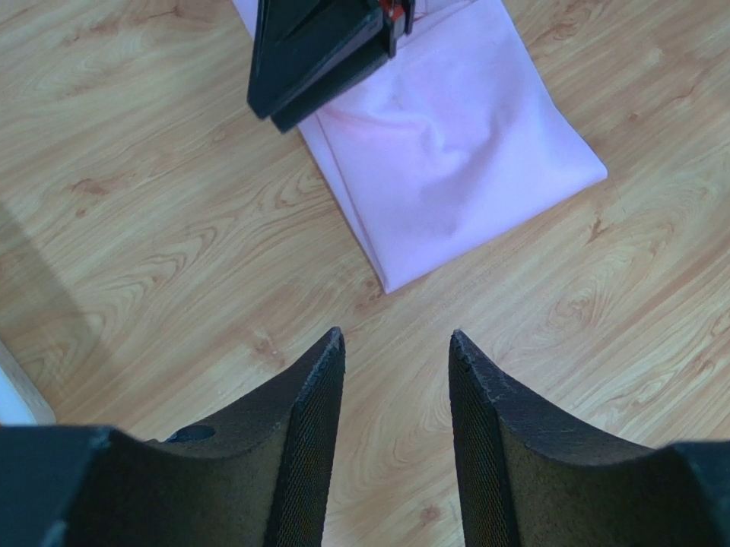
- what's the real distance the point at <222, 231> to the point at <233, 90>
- about 115 mm
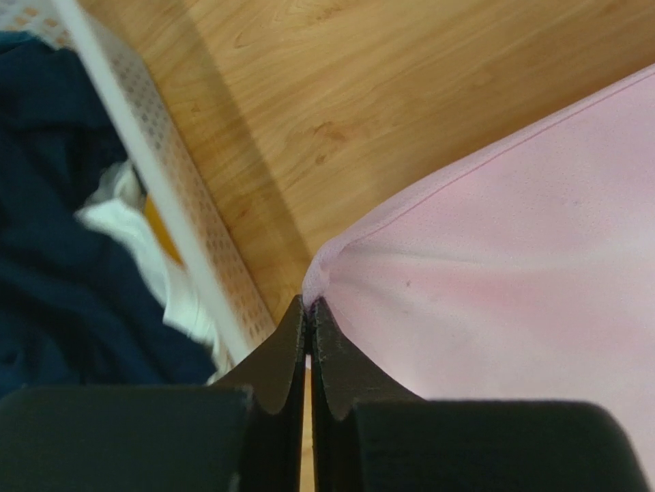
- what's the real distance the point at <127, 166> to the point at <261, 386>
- about 269 mm
